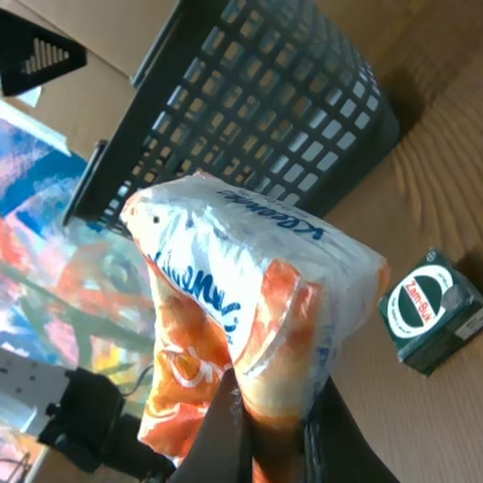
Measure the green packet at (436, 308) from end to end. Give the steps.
Physical size ~ 6.3 cm
Edge pixels: (396, 347), (467, 279)
Size in the image = sqrt((467 - 396)**2 + (347 - 279)**2) = 98 px
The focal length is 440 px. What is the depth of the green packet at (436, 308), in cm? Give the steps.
Distance = focal length * physical size / size in the image = 440 * 6.3 / 98 = 28.3 cm
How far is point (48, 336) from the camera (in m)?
1.272
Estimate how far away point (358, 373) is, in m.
0.349
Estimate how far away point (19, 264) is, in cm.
114.1
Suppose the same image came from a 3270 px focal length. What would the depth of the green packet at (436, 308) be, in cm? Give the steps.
Distance = focal length * physical size / size in the image = 3270 * 6.3 / 98 = 210.2 cm
